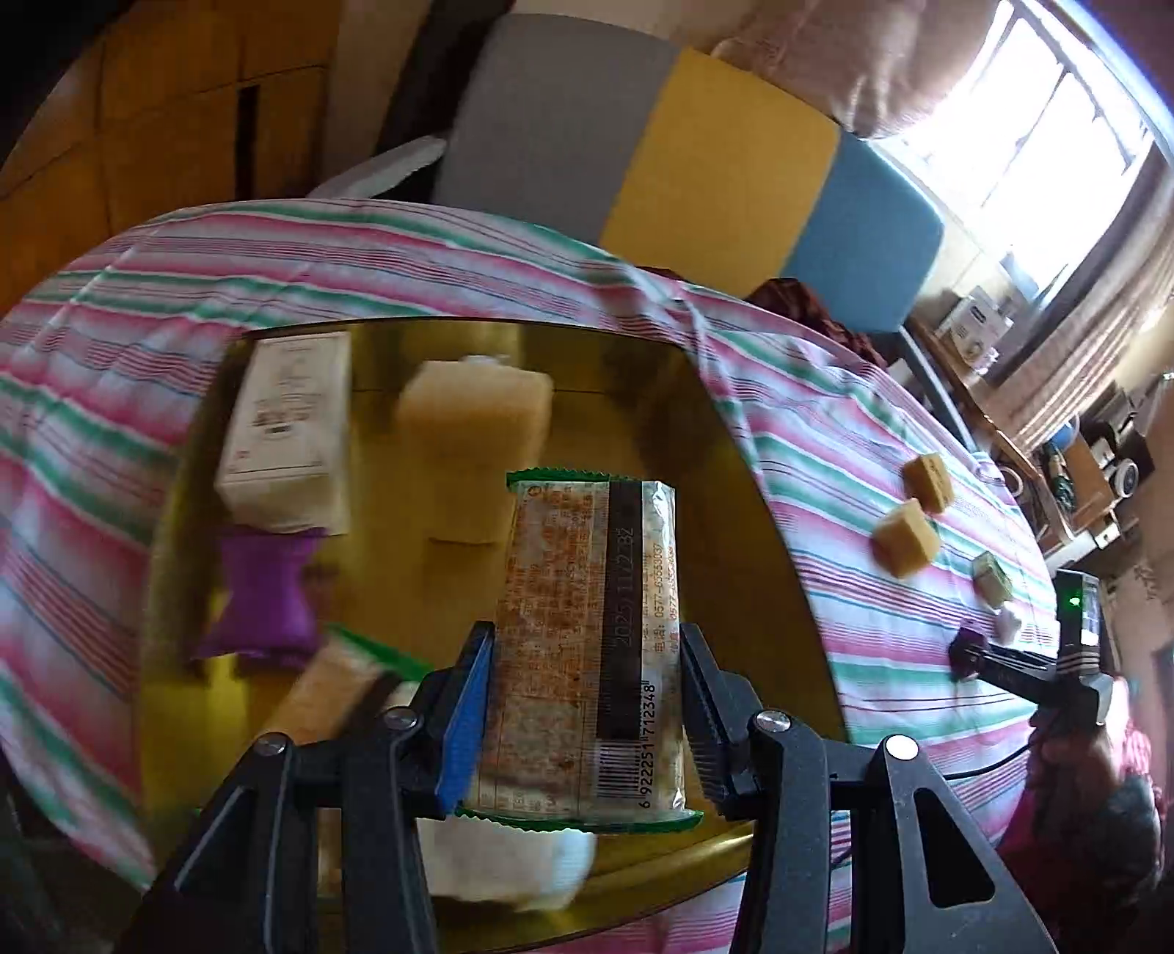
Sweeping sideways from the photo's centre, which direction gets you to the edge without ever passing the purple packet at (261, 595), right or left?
Right.
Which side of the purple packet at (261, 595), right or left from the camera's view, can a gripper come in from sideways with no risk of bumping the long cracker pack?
Left.
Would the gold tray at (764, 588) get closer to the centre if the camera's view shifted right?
Yes.
